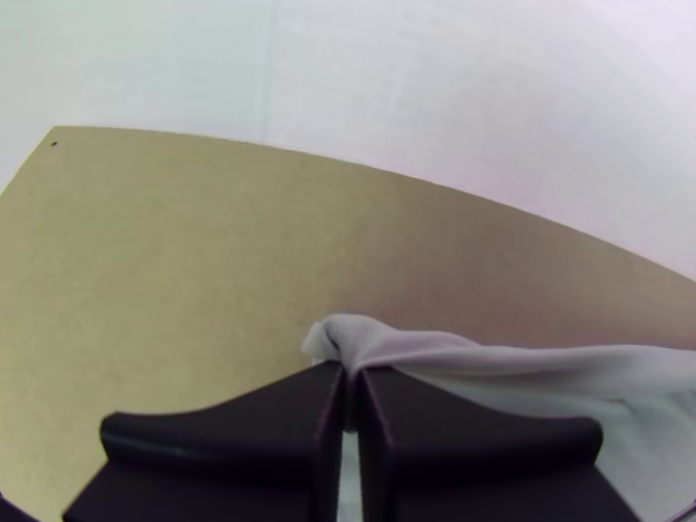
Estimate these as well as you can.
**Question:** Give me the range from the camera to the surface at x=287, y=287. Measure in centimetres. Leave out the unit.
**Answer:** 20.2

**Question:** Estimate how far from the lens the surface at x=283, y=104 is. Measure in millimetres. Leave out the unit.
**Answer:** 246

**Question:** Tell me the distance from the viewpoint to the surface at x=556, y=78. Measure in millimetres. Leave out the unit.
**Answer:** 202

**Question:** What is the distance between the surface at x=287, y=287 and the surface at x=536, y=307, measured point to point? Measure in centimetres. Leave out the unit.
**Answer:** 17.6

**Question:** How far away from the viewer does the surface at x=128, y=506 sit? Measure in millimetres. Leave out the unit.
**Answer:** 29

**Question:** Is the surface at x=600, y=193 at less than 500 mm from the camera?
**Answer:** Yes

